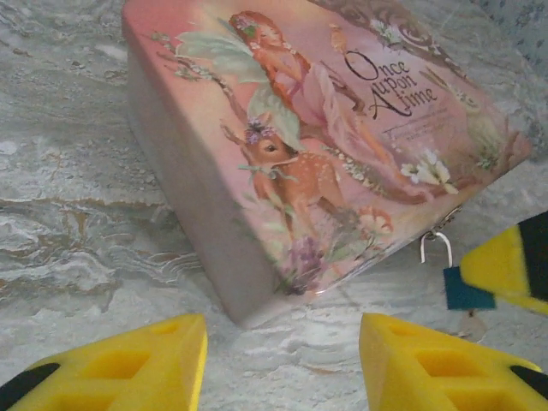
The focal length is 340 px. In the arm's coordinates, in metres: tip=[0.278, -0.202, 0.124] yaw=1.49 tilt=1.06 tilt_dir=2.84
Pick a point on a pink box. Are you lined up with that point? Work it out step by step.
Pink box: at (317, 145)
Spot straight below the gripper: (210, 374)
Offset right in the picture ~ 0.026 m
Offset up in the picture ~ 0.096 m
Picture right, in the arm's axes = (cos(yaw), sin(yaw)) = (cos(1.49), sin(1.49)) = (0.081, 0.997)
Picture up, in the arm's axes = (-sin(yaw), cos(yaw)) = (-0.997, 0.081)
Move = offset right * picture right + offset up * picture up = 0.026 * (0.081, 0.997) + 0.096 * (-0.997, 0.081) = (-0.094, 0.034) m
Target = tip + move = (0.278, -0.202) + (-0.094, 0.034) = (0.184, -0.168) m
Distance to move = sqrt((-0.094)**2 + 0.034**2) = 0.100 m
Lined up (within 0.02 m)? 0.100 >= 0.02, so no
